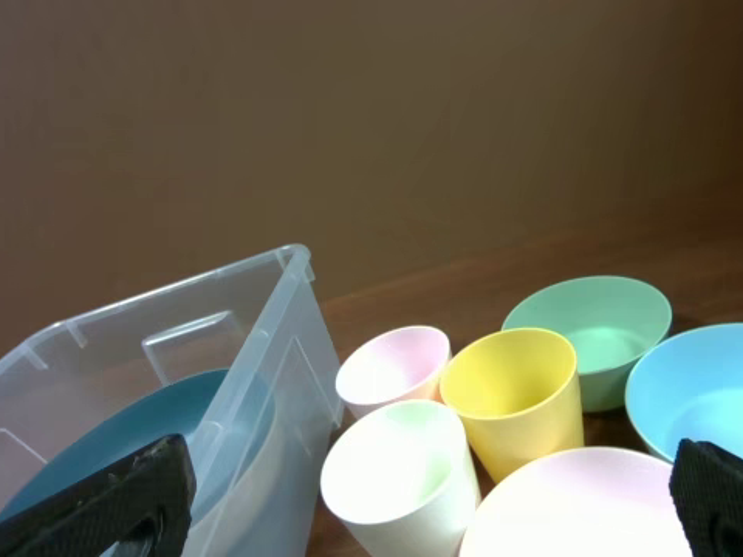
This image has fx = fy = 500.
<question>Would cropping away the left half of this picture keep the yellow cup seen at <510, 389> in view?
(A) yes
(B) no</question>
<answer>A</answer>
<question>The container seen at <236, 319> would end up on which side, right or left, if the picture were turned through 180°?
(A) left
(B) right</question>
<answer>B</answer>
<question>If one person said the yellow cup seen at <510, 389> is left of the pink cup seen at <390, 372> and another said the pink cup seen at <390, 372> is left of the yellow cup seen at <510, 389>, which claim would be right, the first claim or the second claim?
(A) the second claim
(B) the first claim</question>
<answer>A</answer>
